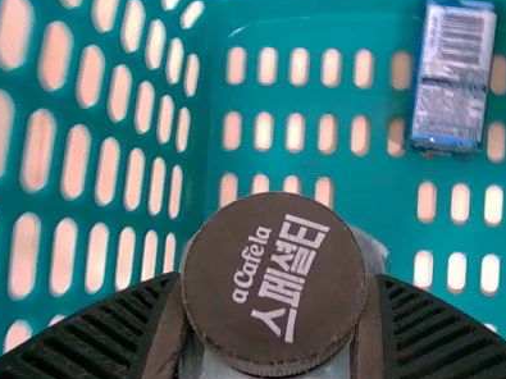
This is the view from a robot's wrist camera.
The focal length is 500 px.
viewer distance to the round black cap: 10.6 centimetres.
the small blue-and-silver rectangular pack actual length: 7.7 centimetres.
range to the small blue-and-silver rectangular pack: 24.9 centimetres.
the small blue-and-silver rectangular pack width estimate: 3.6 centimetres.
